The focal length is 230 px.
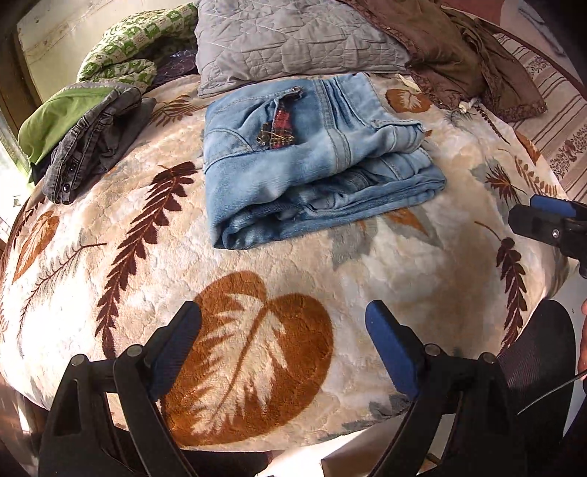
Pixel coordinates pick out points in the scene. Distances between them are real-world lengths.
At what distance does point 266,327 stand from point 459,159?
306mm

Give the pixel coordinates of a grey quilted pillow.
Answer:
(287, 38)

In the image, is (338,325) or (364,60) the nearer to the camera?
(338,325)

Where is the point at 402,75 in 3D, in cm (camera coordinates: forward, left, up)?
(42.2, -28.5, 41.3)

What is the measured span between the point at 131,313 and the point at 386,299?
0.645ft

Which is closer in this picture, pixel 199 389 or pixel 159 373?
pixel 159 373

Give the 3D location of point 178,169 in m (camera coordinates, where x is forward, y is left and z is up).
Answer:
(0.240, 0.138, 0.084)

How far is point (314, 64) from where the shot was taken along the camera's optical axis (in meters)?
0.392

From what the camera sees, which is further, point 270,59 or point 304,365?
point 270,59

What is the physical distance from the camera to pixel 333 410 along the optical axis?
0.120 meters

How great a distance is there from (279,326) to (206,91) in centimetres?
48.3

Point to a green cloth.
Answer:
(57,120)

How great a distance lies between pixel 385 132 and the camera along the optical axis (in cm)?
15.2

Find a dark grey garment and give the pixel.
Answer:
[90, 149]

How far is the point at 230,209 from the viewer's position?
0.142m

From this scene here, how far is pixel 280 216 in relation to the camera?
0.539ft

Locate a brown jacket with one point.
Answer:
(453, 53)

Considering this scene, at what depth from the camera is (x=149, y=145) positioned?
0.287 m

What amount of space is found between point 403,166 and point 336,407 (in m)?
0.193

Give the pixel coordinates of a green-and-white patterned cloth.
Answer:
[142, 38]

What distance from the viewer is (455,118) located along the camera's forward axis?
302 millimetres

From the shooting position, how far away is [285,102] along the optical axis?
194 millimetres
